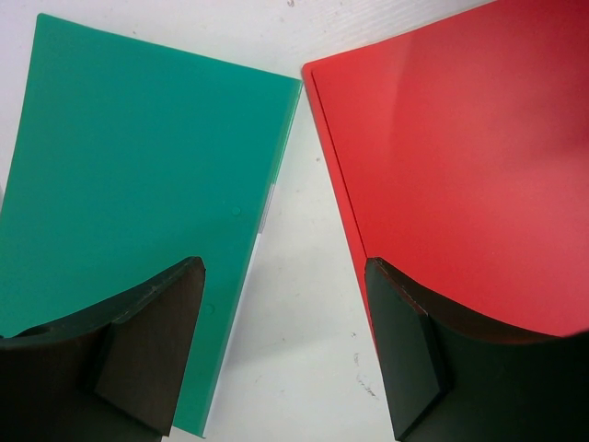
The distance separating the surface at [149, 270] and the green folder at [129, 184] is roughly 7.5 cm.
Comparing the red folder at [460, 166] with the surface at [101, 379], the object at greater depth is the red folder at [460, 166].
distance from the surface at [321, 166] to the red folder at [460, 166] is roughly 11.1 cm
The distance from the camera to the green folder at [129, 184] is 30.5 cm.
The surface at [321, 166] appears at a camera distance of 30.2 cm.
